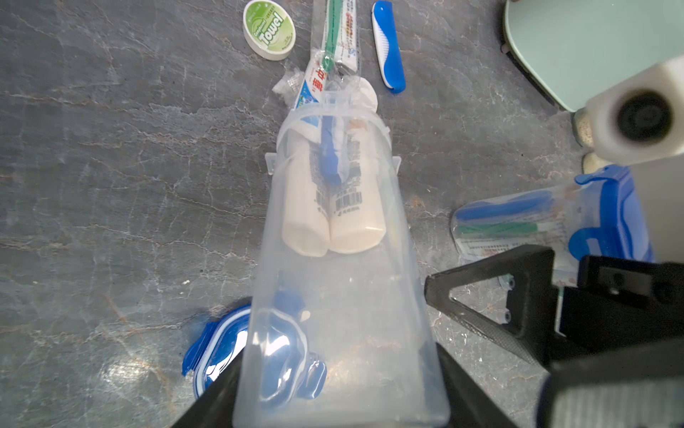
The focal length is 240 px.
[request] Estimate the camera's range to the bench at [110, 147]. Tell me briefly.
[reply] The bench at [110, 147] sits about 16.6 cm away.
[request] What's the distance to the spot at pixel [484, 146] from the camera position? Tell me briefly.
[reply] 34.8 cm.
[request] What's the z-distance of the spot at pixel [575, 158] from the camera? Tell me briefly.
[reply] Somewhere near 47.1 cm.
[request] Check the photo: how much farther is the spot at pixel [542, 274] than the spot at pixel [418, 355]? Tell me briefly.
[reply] 7.2 cm behind.
